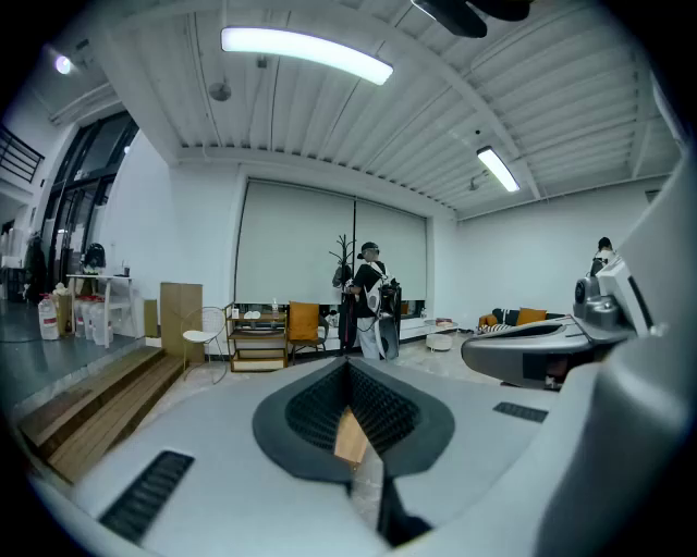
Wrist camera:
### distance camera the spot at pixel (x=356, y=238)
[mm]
The spot at pixel (x=356, y=238) appears at a camera distance of 2687 millimeters.

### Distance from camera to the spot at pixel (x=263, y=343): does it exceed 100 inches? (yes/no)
No.

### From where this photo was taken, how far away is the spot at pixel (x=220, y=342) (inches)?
The spot at pixel (x=220, y=342) sits 65.9 inches from the camera.

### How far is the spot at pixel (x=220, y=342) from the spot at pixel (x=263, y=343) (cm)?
Between the spot at pixel (x=220, y=342) and the spot at pixel (x=263, y=343), the distance is 54.4 centimeters.

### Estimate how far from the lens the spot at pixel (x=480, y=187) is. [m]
The camera is separated from the spot at pixel (x=480, y=187) by 2.310 meters.

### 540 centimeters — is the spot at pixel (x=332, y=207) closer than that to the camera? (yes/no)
Yes.

